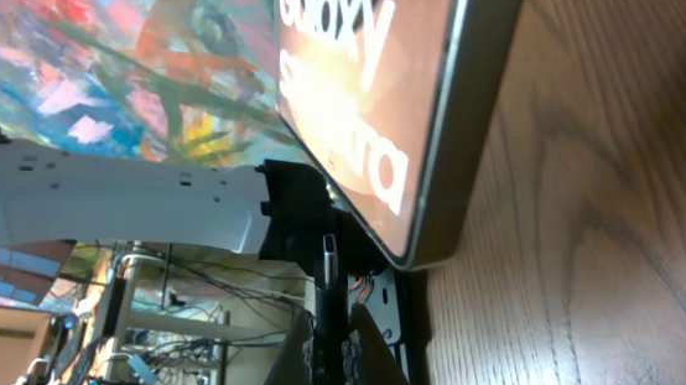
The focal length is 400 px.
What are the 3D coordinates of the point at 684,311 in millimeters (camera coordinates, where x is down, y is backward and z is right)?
(71, -249, 202)

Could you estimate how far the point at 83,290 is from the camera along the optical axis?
1.991 meters

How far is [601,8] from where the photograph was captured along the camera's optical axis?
348 millimetres

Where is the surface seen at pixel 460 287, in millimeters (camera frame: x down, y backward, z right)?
(86, -368, 105)

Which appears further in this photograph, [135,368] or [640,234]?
[135,368]

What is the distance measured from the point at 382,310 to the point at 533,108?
0.233 metres

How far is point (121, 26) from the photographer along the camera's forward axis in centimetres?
82.9

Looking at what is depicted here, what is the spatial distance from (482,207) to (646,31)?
0.179m

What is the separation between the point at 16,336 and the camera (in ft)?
10.820

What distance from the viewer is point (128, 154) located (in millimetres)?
1212

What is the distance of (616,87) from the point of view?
31.8 centimetres

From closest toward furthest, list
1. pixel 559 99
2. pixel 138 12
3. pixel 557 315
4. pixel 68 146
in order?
pixel 557 315
pixel 559 99
pixel 138 12
pixel 68 146

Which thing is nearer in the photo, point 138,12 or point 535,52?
point 535,52

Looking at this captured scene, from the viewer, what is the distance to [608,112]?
0.316m

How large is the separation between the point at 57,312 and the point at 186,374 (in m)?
0.876

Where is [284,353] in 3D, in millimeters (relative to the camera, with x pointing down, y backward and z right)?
(30, -74, -11)

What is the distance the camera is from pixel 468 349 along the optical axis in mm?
342

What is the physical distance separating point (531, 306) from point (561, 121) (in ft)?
0.502

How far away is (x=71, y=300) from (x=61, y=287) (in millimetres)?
108

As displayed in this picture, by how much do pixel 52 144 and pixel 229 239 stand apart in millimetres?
1154

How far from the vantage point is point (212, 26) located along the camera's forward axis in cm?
84.2

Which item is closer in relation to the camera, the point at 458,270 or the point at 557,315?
the point at 557,315

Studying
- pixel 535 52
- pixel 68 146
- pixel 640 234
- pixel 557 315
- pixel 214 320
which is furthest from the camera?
pixel 214 320
